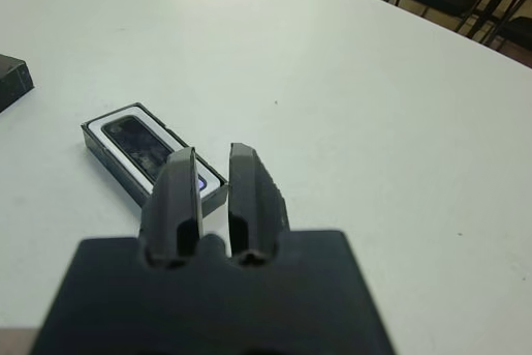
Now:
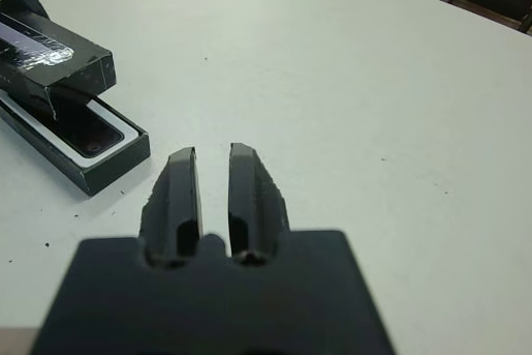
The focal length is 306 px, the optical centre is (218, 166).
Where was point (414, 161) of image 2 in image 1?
[490, 240]
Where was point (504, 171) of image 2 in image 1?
out of view
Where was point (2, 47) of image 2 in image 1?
moved
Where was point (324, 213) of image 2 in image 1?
[399, 289]
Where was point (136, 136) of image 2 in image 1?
[217, 185]
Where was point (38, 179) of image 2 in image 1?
[119, 216]
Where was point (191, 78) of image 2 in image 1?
[261, 122]
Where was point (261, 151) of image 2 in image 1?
[332, 210]
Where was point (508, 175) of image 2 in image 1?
out of view
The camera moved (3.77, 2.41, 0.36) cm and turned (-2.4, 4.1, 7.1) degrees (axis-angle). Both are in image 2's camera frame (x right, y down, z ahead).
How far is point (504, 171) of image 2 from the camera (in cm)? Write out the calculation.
In image 1: out of view, so can't triangulate
Depth: about 23.6 cm
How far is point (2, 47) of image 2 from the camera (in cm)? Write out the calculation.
In image 1: it moved, so can't triangulate
Depth: about 19.4 cm
